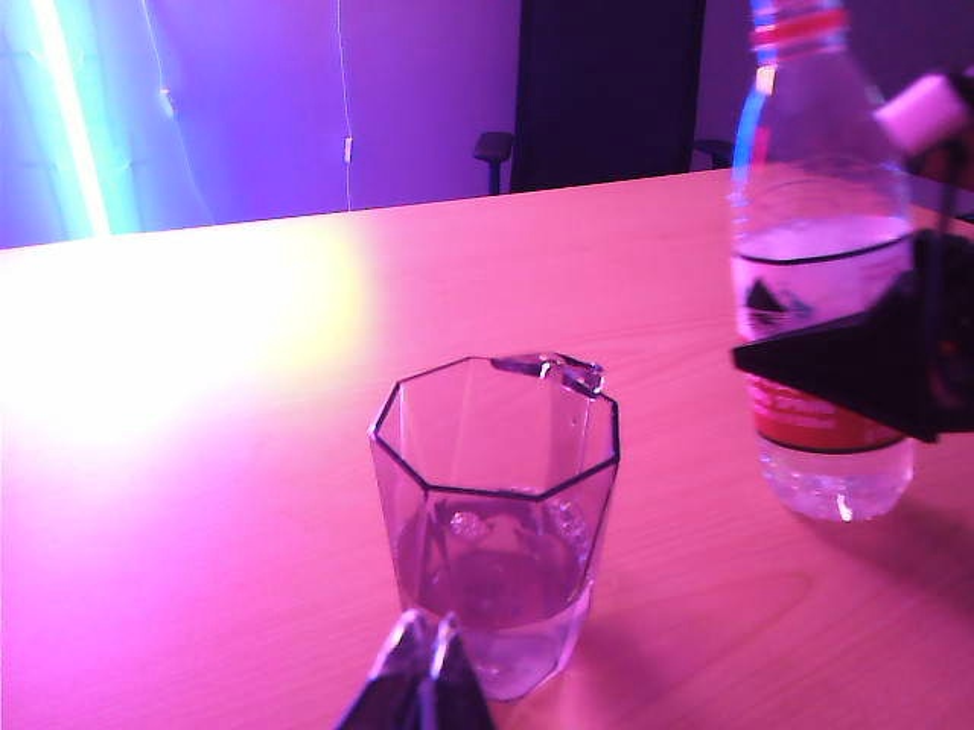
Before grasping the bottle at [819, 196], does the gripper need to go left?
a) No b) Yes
a)
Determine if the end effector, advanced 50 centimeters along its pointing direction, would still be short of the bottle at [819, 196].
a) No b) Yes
a)
